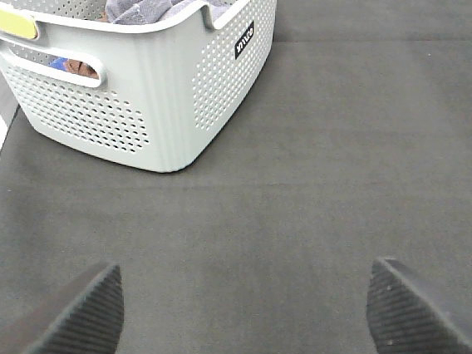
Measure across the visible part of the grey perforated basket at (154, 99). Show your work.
Real size ≈ 29.2 cm
Edge pixels: (9, 86), (251, 86)
Size in the image = 251 - 9 = 242 px
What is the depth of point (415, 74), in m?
0.631
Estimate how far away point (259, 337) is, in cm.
36.0
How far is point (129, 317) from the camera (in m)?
0.371
